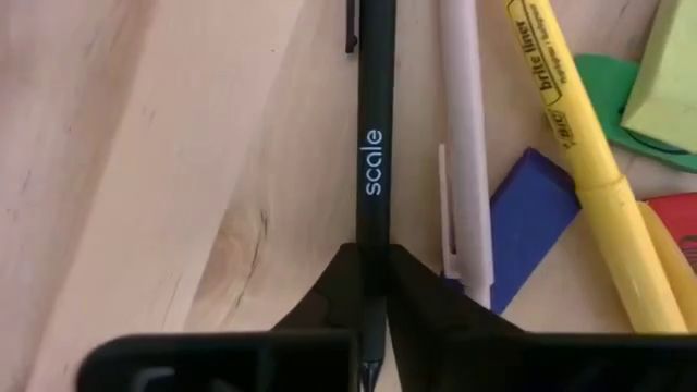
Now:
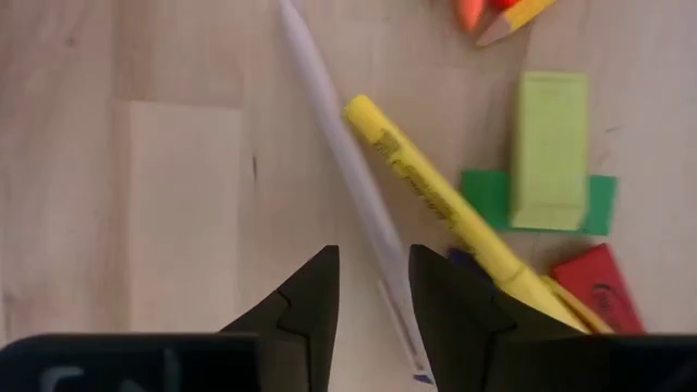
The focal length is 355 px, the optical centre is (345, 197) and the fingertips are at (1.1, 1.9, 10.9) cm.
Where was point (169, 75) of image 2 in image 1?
out of view
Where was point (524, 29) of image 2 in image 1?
out of view
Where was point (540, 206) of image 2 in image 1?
[670, 102]
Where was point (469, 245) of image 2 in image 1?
[568, 132]
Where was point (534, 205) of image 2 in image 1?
[663, 99]
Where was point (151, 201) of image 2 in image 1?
out of view
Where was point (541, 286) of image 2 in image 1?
[635, 208]
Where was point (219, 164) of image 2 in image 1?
out of view
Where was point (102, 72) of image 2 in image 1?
out of view
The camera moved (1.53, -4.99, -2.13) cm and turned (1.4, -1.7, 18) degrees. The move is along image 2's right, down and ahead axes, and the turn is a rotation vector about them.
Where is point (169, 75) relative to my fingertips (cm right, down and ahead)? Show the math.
Same point in image 1: out of view, so can't triangulate
Depth ≈ 11.8 cm
Right of the camera = (x − centre x) × depth / focal length = (169 − 345) × 11.8 / 355 = -5.9 cm
Down from the camera = (y − centre y) × depth / focal length = (75 − 197) × 11.8 / 355 = -4.1 cm
From the fingertips = (right, down, depth) − fingertips = (-5.9, -4.1, 11.8) − (1.1, 1.9, 10.9) = (-7.0, -6.0, 0.9) cm
If I closed now, would that point be between the fingertips? no
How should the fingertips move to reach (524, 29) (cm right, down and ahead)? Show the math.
Same point in image 1: out of view, so can't triangulate
Depth ≈ 11.2 cm
Right of the camera = (x − centre x) × depth / focal length = (524 − 345) × 11.2 / 355 = 5.6 cm
Down from the camera = (y − centre y) × depth / focal length = (29 − 197) × 11.2 / 355 = -5.3 cm
From the fingertips = (right, down, depth) − fingertips = (5.6, -5.3, 11.2) − (1.1, 1.9, 10.9) = (4.5, -7.2, 0.3) cm
If I closed now, would that point be between the fingertips? no
